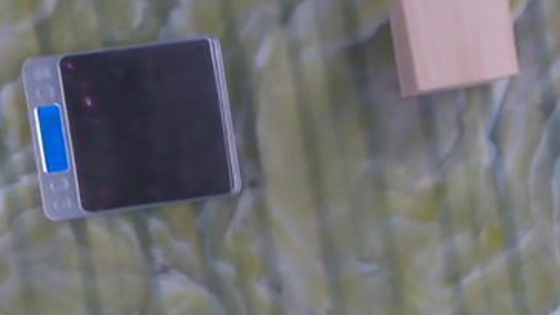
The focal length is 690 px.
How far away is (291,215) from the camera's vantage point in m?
0.461

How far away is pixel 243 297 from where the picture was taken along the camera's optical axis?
46.2 cm

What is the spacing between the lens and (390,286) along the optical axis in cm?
46.0

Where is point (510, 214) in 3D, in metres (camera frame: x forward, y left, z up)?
(0.459, -0.153, -0.038)

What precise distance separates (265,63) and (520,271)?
219 mm

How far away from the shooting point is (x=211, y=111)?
0.448m

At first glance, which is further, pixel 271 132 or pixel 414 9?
pixel 271 132

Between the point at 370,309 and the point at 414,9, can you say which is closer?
the point at 414,9

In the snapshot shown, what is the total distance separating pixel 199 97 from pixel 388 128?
0.413 feet

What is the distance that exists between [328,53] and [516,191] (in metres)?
0.155

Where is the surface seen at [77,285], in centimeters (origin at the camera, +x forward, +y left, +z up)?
(46.2, 13.4, -8.5)

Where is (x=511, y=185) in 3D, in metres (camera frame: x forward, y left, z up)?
(0.459, -0.154, -0.018)

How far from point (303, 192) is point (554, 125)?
6.76 inches

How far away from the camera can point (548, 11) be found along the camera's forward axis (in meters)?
0.457

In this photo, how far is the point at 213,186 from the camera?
0.449m

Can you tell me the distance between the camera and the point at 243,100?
1.510 feet

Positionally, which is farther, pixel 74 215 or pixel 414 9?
pixel 74 215

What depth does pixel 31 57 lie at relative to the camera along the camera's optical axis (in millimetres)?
461

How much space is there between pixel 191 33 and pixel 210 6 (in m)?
0.021

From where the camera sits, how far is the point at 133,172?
0.448 meters

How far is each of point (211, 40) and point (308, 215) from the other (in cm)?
13.1
